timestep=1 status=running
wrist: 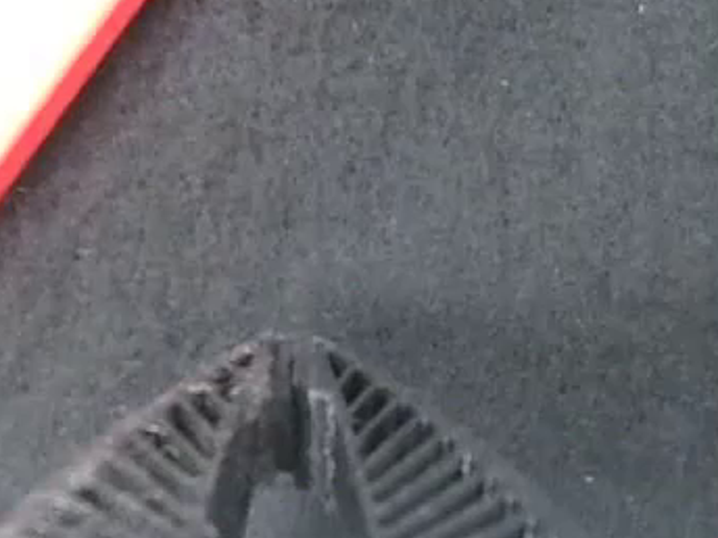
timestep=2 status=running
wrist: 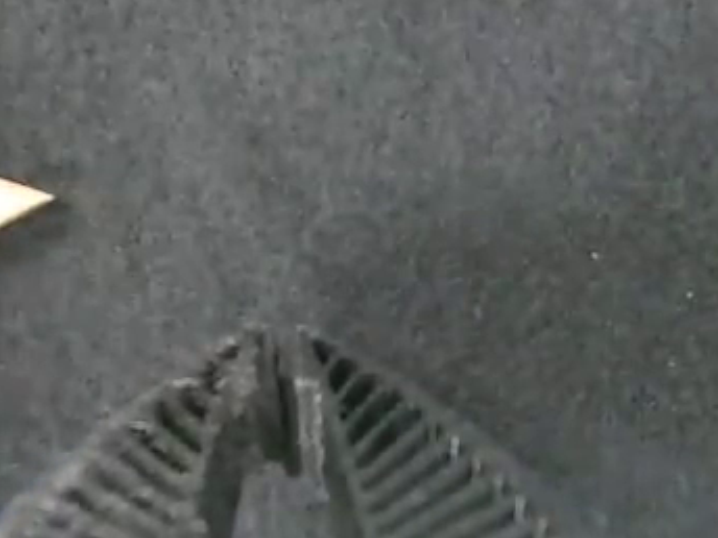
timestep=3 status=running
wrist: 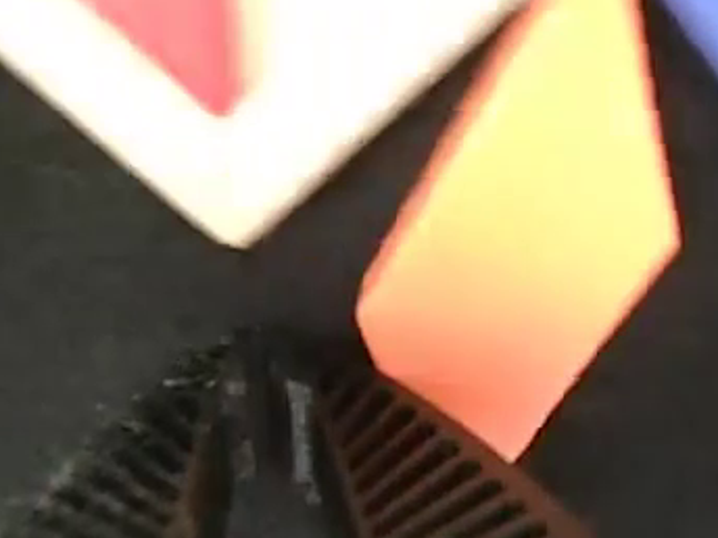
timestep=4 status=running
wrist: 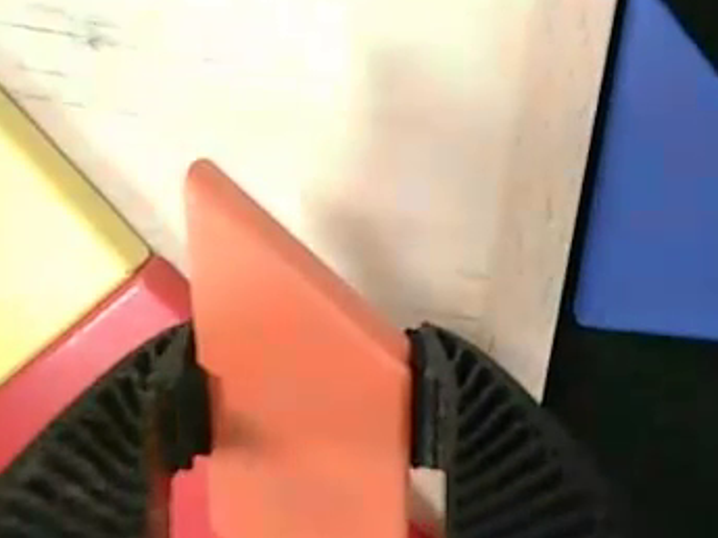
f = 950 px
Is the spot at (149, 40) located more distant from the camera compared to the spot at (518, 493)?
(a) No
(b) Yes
(b) Yes
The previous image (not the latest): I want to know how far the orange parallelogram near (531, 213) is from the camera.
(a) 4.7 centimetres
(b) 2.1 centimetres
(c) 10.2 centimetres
(c) 10.2 centimetres
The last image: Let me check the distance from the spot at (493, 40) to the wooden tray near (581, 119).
1.6 centimetres.
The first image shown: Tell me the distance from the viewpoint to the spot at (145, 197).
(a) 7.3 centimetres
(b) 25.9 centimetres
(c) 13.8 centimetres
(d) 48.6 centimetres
(c) 13.8 centimetres
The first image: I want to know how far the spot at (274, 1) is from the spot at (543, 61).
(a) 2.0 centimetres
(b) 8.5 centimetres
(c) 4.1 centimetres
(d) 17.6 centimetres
(c) 4.1 centimetres
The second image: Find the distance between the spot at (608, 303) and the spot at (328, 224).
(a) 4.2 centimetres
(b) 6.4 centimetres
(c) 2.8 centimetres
(a) 4.2 centimetres
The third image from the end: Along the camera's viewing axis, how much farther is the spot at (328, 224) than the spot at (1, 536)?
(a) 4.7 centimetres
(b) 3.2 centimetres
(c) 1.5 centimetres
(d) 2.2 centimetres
(a) 4.7 centimetres
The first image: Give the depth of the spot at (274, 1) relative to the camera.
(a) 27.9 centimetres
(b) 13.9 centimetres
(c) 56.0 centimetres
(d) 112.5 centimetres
(b) 13.9 centimetres
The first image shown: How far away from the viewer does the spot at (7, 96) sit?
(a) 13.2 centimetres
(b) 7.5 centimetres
(a) 13.2 centimetres
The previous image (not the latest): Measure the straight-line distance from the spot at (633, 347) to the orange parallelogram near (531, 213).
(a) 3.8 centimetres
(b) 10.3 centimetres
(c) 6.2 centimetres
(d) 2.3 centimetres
(d) 2.3 centimetres
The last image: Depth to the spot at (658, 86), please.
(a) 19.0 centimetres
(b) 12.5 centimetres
(b) 12.5 centimetres
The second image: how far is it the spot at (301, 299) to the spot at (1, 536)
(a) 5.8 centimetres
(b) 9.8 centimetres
(a) 5.8 centimetres
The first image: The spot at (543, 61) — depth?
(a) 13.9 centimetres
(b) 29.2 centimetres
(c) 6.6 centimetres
(a) 13.9 centimetres
